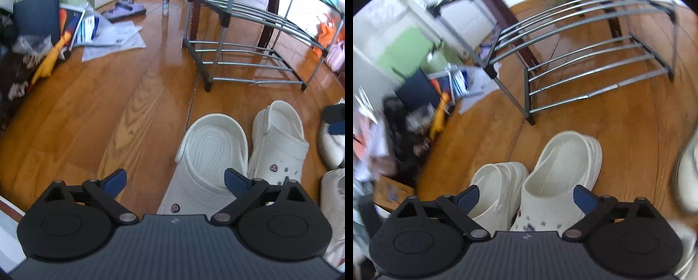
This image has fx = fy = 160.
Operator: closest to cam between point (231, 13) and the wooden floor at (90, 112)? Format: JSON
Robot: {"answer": "point (231, 13)"}
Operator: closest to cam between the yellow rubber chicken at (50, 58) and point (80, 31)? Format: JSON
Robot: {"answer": "yellow rubber chicken at (50, 58)"}
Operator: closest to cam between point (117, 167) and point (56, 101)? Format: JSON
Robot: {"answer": "point (117, 167)"}
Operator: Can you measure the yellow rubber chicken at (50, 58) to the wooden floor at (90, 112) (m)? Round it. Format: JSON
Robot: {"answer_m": 0.30}
